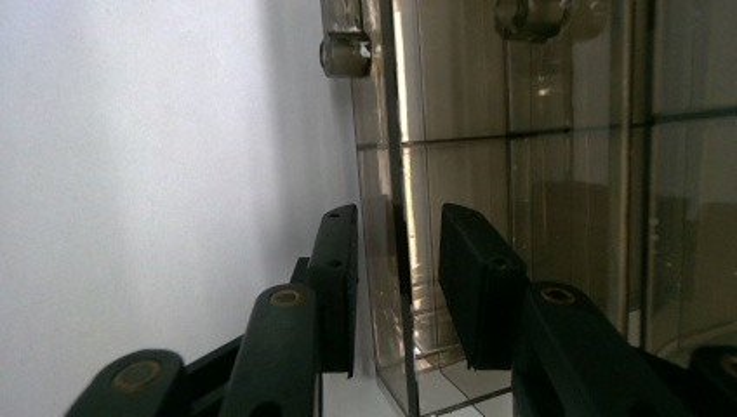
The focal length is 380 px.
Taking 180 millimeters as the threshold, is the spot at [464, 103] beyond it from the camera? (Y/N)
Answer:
N
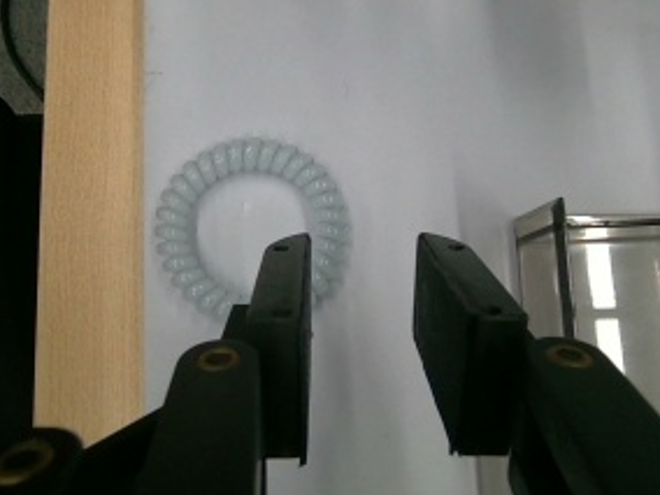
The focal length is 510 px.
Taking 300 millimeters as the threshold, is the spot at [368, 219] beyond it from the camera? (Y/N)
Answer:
N
